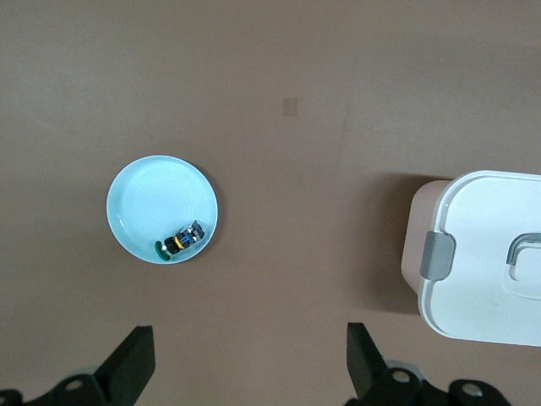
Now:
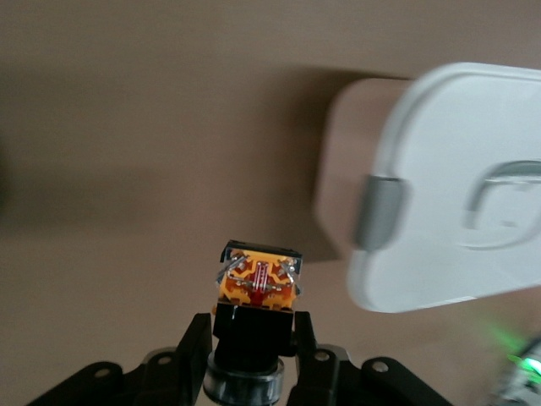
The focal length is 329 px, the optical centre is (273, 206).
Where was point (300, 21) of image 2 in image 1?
[391, 148]
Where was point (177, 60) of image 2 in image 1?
[319, 167]
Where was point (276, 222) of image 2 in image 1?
[371, 274]
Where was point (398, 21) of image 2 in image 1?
[458, 147]
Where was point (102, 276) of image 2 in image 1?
[253, 293]
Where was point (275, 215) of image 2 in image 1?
[370, 269]
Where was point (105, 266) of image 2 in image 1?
[257, 286]
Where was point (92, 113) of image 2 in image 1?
[271, 193]
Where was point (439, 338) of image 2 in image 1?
out of view
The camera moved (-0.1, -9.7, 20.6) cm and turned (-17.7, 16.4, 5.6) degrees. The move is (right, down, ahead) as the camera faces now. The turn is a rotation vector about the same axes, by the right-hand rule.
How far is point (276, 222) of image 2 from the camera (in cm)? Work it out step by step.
Same point in image 1: (371, 274)
Lens distortion: small
Without the rotation = (371, 274) rotated by (17.7, -16.4, -5.6) degrees = (274, 165)
Shift in y = 165 - 222 = -57 px
Pixels from centre = 165 - 206 = -41 px
Depth = (focal length * move down - pixels from centre * move ahead) / shift = (329 * (-9.7) - (-41) * 20.6) / (-57) = (-3191.3 - (-844.6)) / (-57) = -2346.7 / (-57) = 41.2 cm
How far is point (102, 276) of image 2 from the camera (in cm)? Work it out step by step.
Same point in image 1: (253, 293)
Lens distortion: small
Without the rotation = (253, 293) rotated by (17.7, -16.4, -5.6) degrees = (160, 197)
Shift in y = 197 - 276 = -79 px
Pixels from centre = 197 - 206 = -9 px
Depth = (focal length * move down - pixels from centre * move ahead) / shift = (329 * (-9.7) - (-9) * 20.6) / (-79) = (-3191.3 - (-185.4)) / (-79) = -3005.9 / (-79) = 38.0 cm
